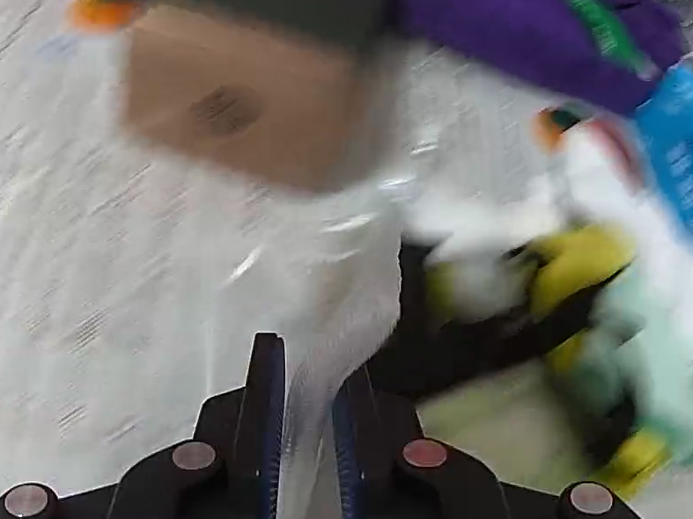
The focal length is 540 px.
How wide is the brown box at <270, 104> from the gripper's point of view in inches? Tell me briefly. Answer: Somewhere near 3.1 inches.
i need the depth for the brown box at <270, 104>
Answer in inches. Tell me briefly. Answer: 6.7 inches.
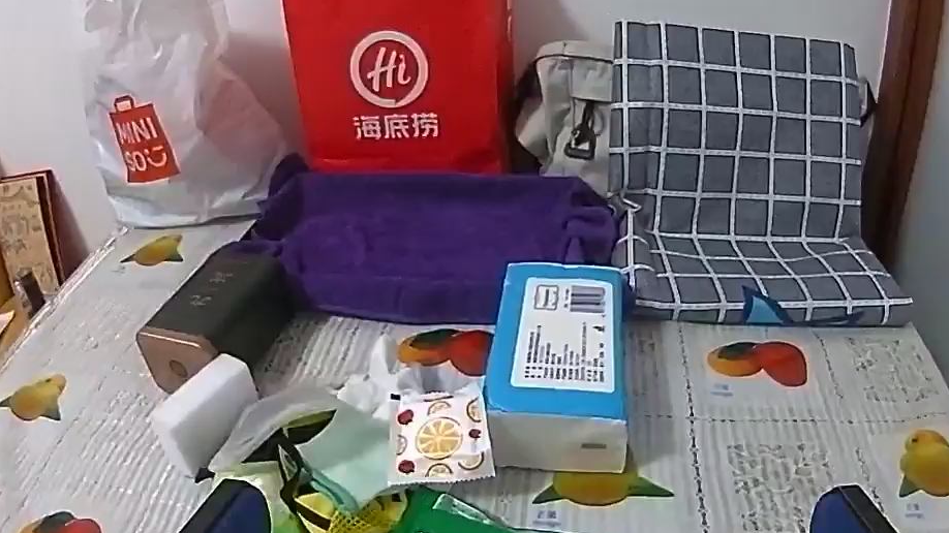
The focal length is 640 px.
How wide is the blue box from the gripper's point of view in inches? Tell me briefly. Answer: Somewhere near 3.4 inches.
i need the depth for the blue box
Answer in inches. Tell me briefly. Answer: 15.3 inches.
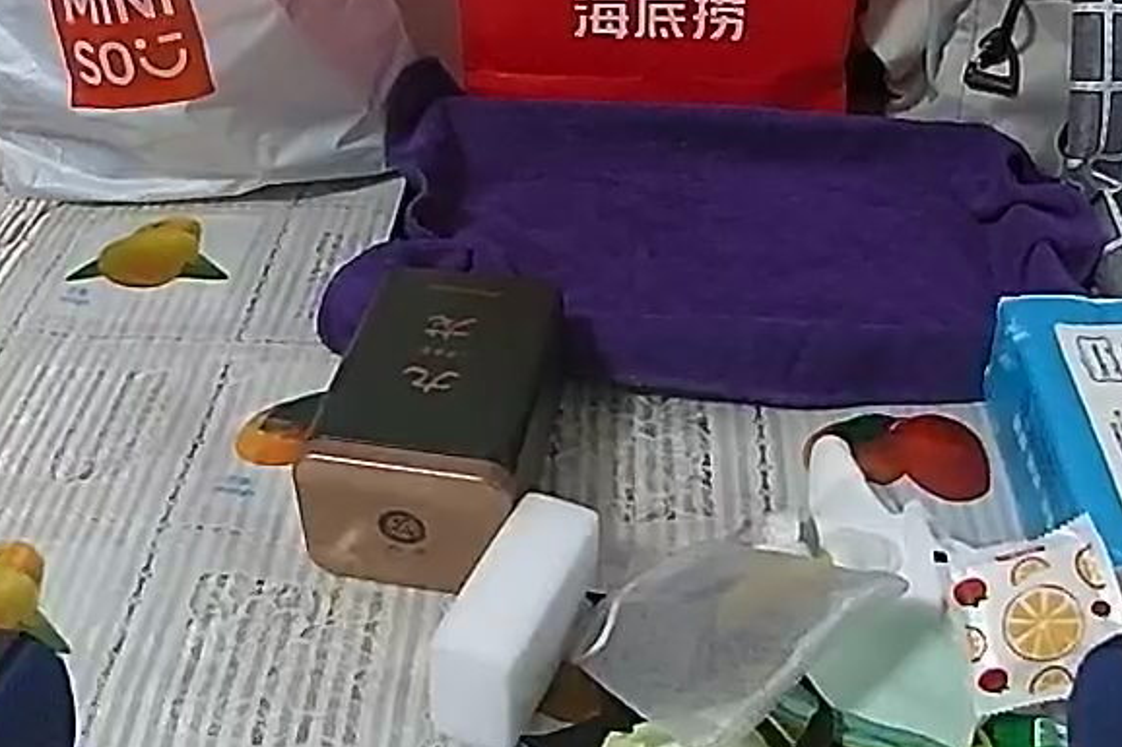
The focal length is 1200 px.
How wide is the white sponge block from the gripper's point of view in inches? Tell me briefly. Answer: Somewhere near 1.6 inches.
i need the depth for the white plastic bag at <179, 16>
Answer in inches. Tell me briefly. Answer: 22.2 inches.
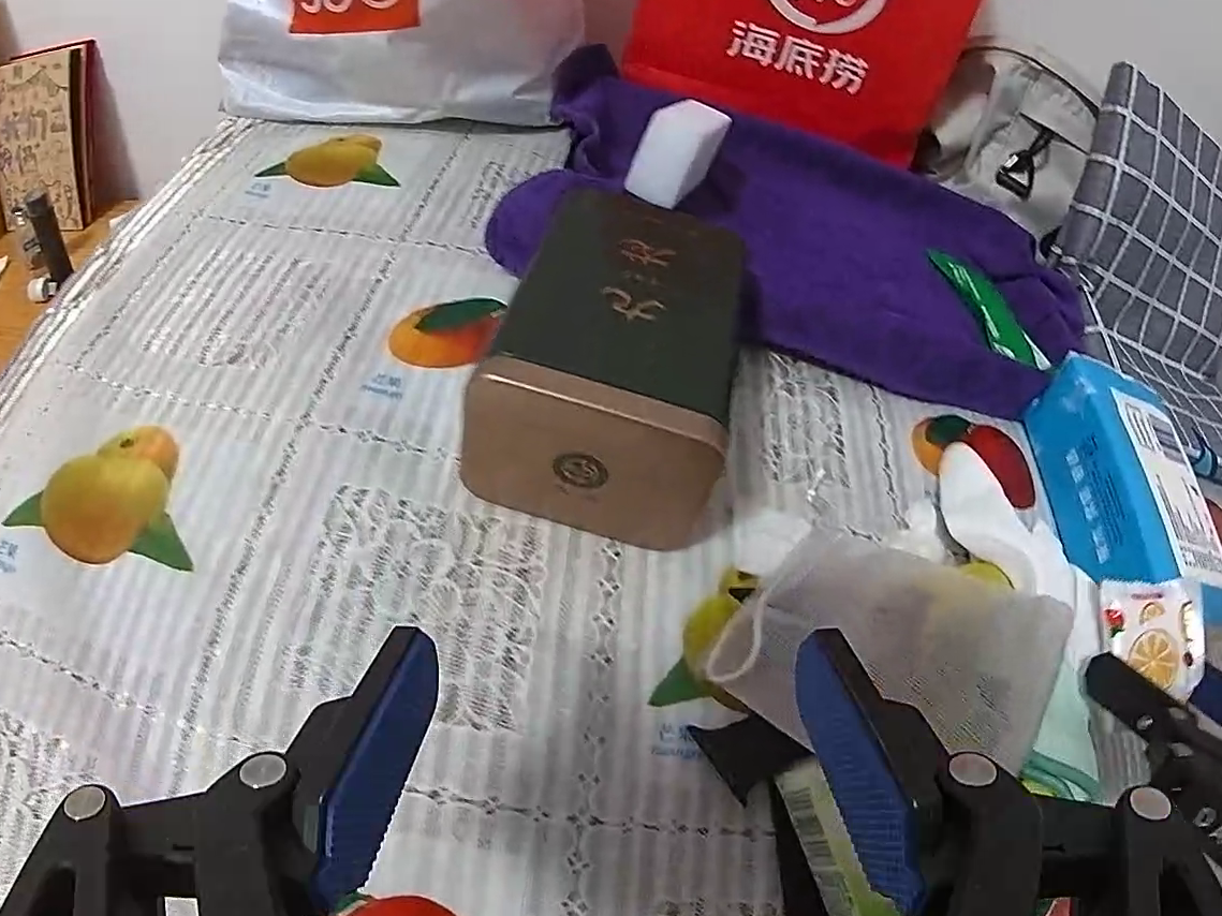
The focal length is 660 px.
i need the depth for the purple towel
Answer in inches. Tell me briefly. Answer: 16.5 inches.
